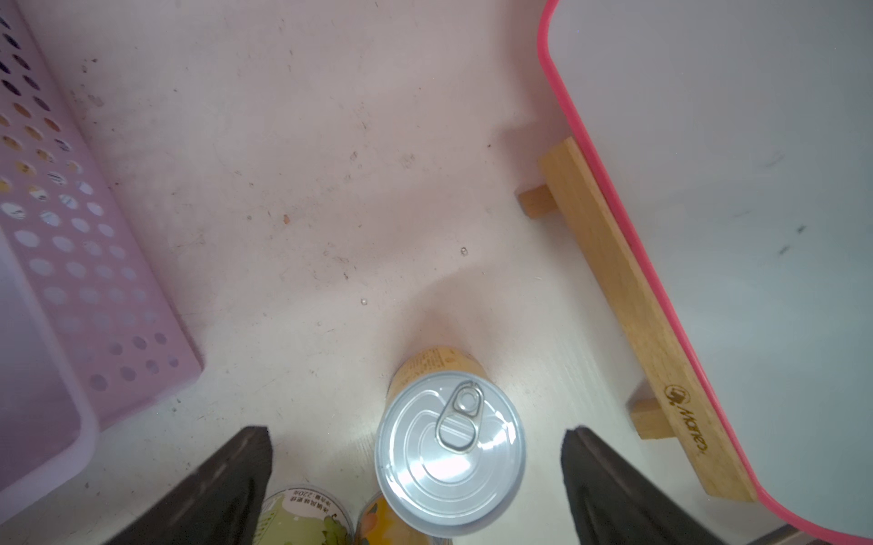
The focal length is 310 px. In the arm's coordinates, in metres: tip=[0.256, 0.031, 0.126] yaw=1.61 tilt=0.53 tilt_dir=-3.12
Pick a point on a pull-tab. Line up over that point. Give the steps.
Pull-tab: pixel (462, 413)
Going straight down, the gripper lands at: (424, 386)
Error right in the image ≈ 0.020 m
Error up in the image ≈ -0.013 m
Image right, in the arm's axes = (cos(yaw), sin(yaw)) = (cos(1.61), sin(1.61)) = (-0.039, 0.999)
Image up, in the arm's axes = (-sin(yaw), cos(yaw)) = (-0.999, -0.039)
Move = error right · image right + error up · image up = 0.020 · (-0.039, 0.999) + (-0.013) · (-0.999, -0.039) = (0.012, 0.020) m
Target = tip + move = (0.256, 0.031) + (0.012, 0.020) = (0.268, 0.051) m
Length of the move = √(0.012² + 0.020²) = 0.023 m
Lined up already (within 0.02 m)? 0.023 ≥ 0.02, so no
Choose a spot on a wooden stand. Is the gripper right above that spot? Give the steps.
Wooden stand: pixel (680, 415)
Going straight down, the gripper lands at: (424, 386)
Error right in the image ≈ 0.135 m
Error up in the image ≈ -0.014 m
Image right, in the arm's axes = (cos(yaw), sin(yaw)) = (cos(1.61), sin(1.61)) = (-0.039, 0.999)
Image up, in the arm's axes = (-sin(yaw), cos(yaw)) = (-0.999, -0.039)
Move = error right · image right + error up · image up = 0.135 · (-0.039, 0.999) + (-0.014) · (-0.999, -0.039) = (0.009, 0.135) m
Target = tip + move = (0.256, 0.031) + (0.009, 0.135) = (0.265, 0.166) m
Length of the move = √(0.009² + 0.135²) = 0.135 m
Lined up (within 0.02 m)? 0.135 ≥ 0.02, so no
